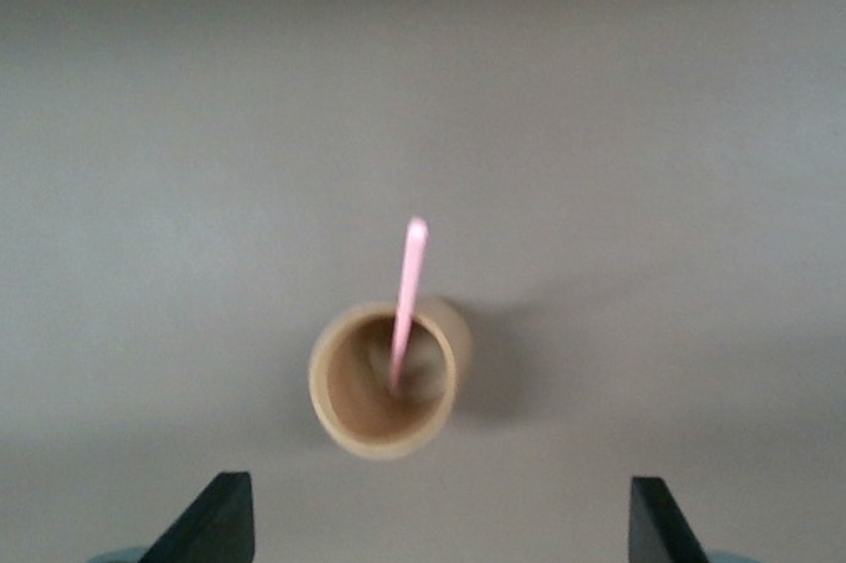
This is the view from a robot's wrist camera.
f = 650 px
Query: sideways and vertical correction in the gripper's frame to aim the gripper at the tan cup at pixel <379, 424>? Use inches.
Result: 2.2 in to the left and 2.8 in down
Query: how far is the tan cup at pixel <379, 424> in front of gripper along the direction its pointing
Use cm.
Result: ~22.8 cm
